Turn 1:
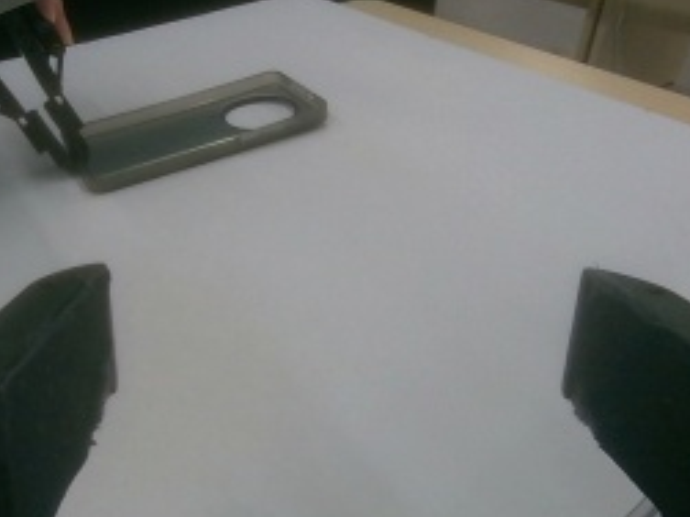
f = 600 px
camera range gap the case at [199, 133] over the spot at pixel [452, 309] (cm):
11.9
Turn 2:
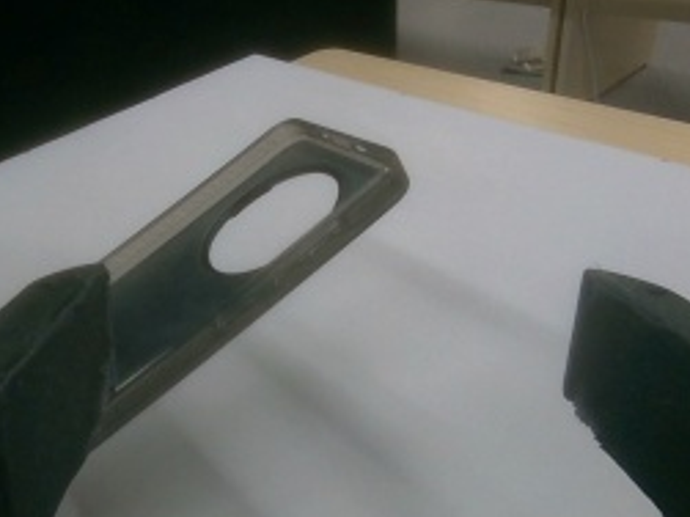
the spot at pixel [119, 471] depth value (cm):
22.7
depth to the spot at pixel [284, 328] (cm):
28.4
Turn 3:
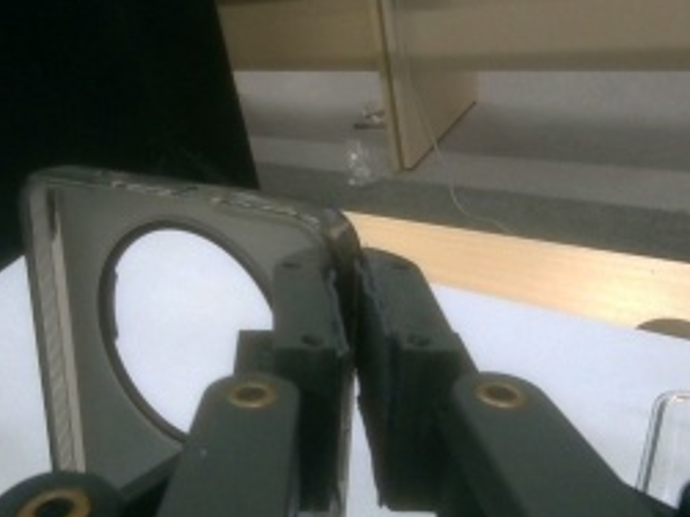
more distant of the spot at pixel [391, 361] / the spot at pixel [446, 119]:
spot at pixel [446, 119]
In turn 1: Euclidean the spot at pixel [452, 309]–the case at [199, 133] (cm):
21.3
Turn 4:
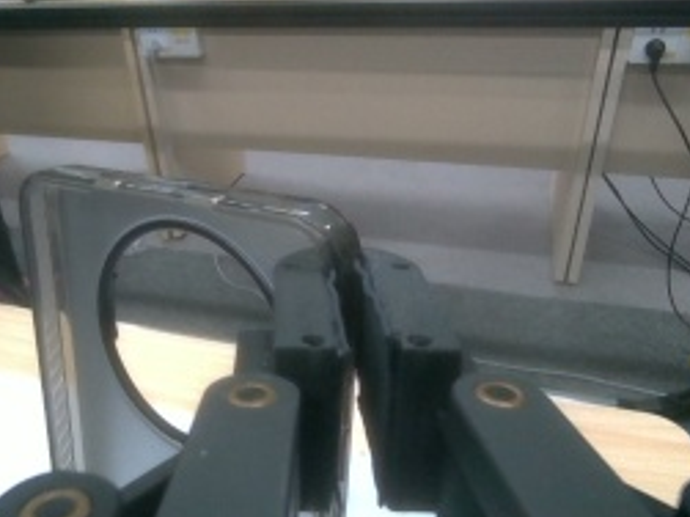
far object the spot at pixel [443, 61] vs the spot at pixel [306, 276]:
spot at pixel [443, 61]
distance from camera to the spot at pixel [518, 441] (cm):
6.4
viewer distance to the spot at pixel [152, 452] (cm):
15.3
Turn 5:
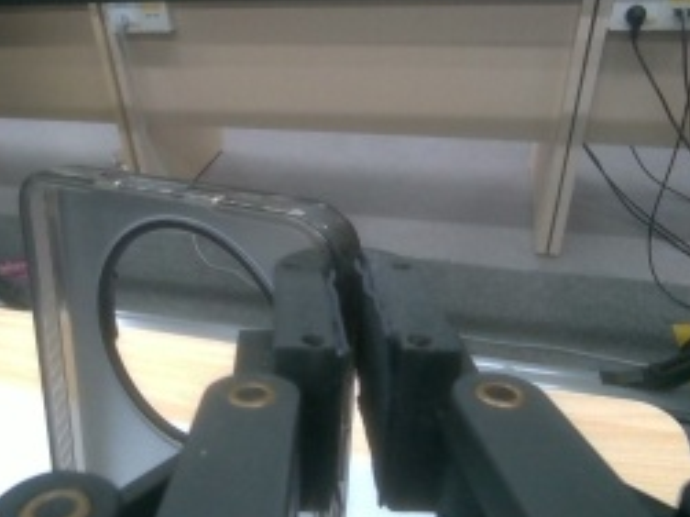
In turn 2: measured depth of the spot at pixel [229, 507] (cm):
21.3
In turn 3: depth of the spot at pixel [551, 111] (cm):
214.7
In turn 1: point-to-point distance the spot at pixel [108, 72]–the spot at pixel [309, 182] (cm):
23.4
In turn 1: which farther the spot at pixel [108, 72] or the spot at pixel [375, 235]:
spot at pixel [108, 72]
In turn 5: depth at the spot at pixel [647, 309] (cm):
152.5
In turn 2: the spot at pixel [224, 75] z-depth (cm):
56.2
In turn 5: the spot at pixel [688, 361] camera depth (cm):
118.9
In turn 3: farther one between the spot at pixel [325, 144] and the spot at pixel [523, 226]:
spot at pixel [325, 144]
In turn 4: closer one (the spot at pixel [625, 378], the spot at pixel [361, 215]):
spot at pixel [625, 378]
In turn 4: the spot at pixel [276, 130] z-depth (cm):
168.1
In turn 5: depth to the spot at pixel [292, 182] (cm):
211.4
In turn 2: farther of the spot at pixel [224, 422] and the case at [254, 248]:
case at [254, 248]
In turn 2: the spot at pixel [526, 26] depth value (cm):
240.7
